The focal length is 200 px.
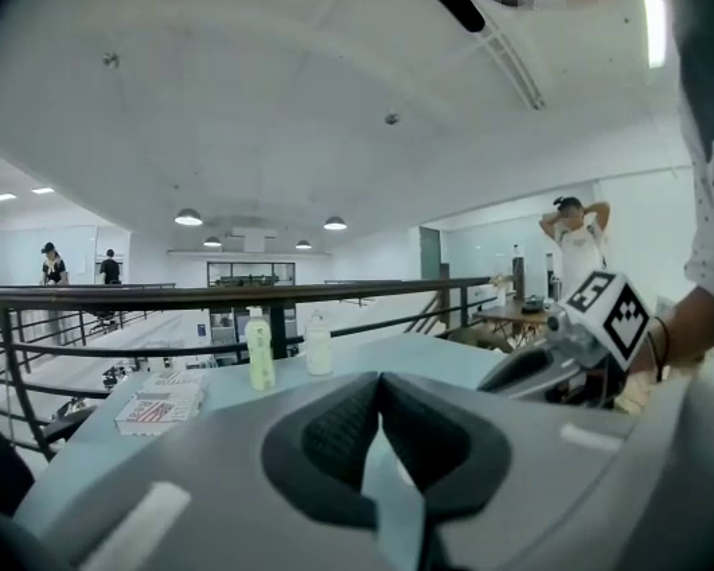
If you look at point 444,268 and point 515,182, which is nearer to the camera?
point 515,182

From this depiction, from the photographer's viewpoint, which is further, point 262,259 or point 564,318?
point 262,259

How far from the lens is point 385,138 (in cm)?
321.6

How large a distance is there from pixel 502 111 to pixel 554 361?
4081mm

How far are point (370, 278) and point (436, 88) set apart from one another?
4929 millimetres

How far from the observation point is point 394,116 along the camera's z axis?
1.939 metres

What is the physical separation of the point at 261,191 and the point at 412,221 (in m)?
3.962

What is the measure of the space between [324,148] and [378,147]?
106.6 centimetres

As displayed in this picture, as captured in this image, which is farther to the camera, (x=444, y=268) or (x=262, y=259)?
(x=262, y=259)

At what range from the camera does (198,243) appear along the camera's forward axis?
6.049 m

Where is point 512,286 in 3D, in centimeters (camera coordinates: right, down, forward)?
(223.8, 3.7, 245.0)

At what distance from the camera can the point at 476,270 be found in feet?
15.248

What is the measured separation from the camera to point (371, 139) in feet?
10.680

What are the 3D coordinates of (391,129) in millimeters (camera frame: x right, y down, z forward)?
(574, -2756, 2993)

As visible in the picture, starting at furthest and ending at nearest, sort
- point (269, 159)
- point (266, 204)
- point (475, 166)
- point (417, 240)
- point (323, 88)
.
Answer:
point (266, 204) > point (417, 240) > point (269, 159) > point (475, 166) > point (323, 88)

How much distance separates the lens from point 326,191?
5.251 m

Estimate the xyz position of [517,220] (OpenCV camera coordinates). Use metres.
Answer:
(3.597, -1.451, 3.646)

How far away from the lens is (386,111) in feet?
8.301

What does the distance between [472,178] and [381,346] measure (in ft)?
11.459

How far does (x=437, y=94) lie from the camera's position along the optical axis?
82.50 inches

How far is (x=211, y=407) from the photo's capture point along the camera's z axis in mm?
404

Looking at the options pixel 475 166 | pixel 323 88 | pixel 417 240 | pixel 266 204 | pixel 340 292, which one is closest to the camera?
pixel 340 292

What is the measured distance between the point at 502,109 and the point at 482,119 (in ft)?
1.289
